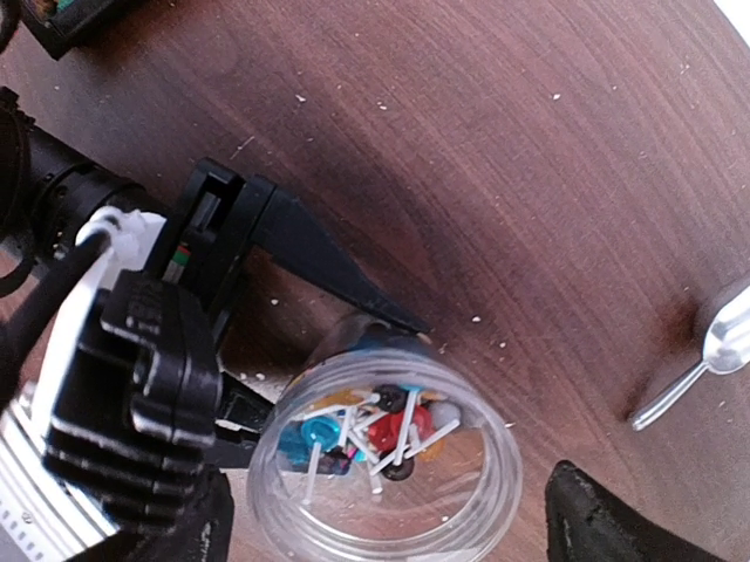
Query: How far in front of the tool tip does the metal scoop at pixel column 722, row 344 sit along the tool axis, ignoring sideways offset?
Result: 104 millimetres.
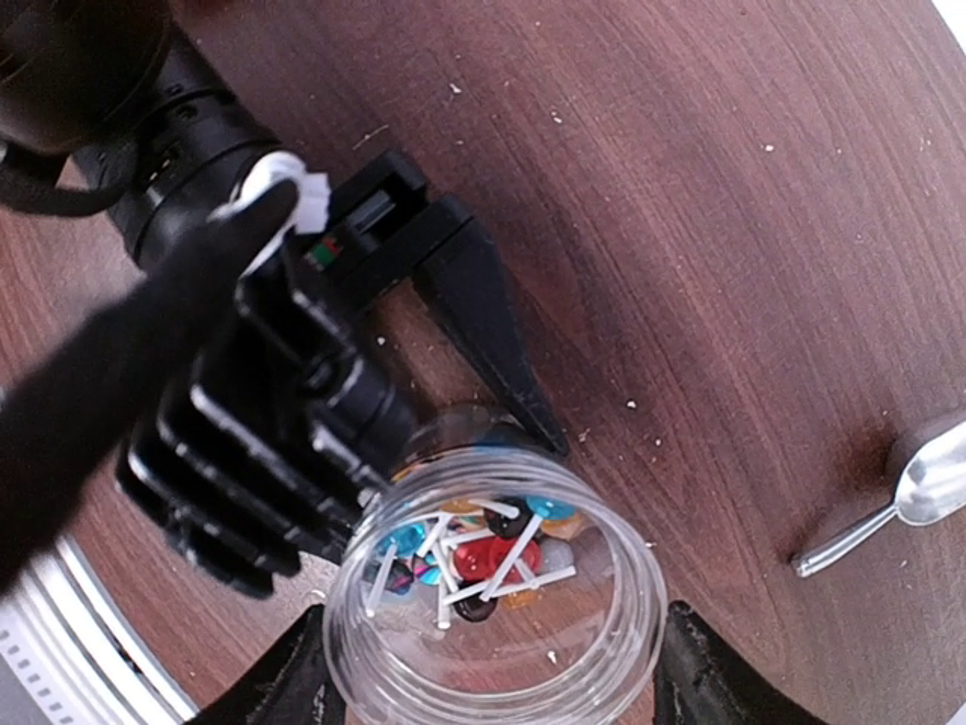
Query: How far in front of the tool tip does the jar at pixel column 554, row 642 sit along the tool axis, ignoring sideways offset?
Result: 79 millimetres.
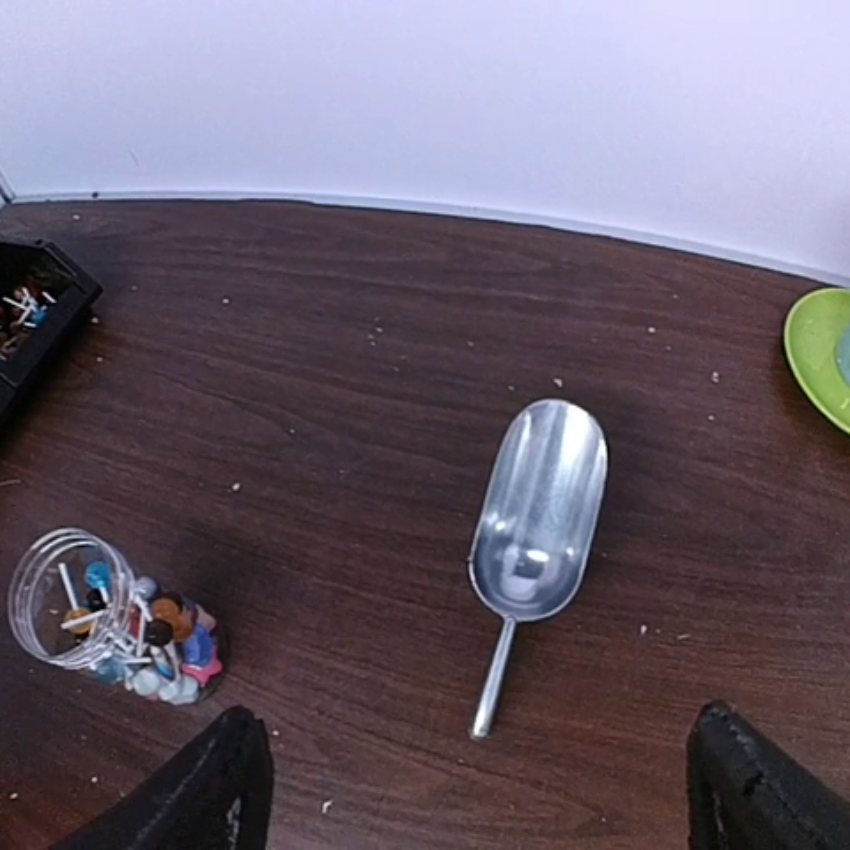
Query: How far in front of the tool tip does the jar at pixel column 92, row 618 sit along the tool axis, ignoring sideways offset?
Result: 120 millimetres.
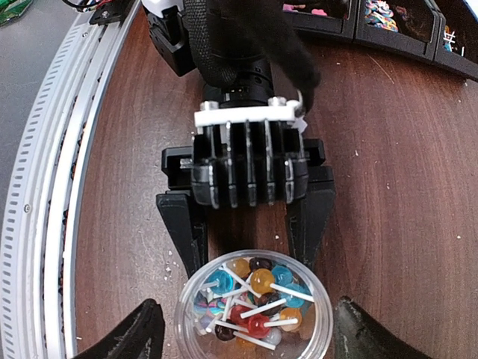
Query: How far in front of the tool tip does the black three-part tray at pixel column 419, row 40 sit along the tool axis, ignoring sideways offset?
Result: 229 millimetres.
